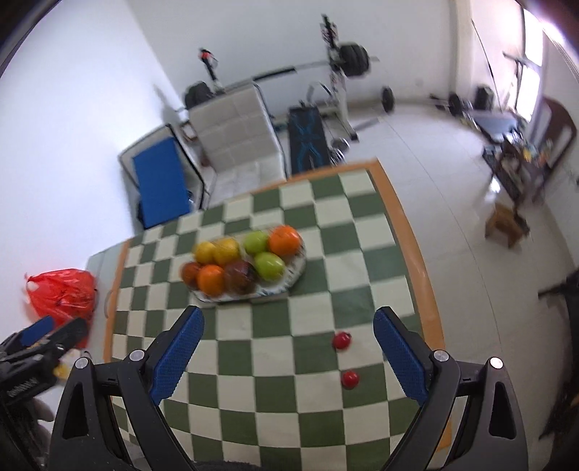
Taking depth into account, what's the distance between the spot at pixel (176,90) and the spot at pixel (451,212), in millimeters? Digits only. 2551
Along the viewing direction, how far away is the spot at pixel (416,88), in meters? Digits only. 1.692
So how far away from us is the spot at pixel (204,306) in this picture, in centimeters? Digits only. 46.4
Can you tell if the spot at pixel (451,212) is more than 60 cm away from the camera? Yep.
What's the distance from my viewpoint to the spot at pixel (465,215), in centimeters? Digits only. 112.6
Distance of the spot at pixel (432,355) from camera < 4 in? Yep.
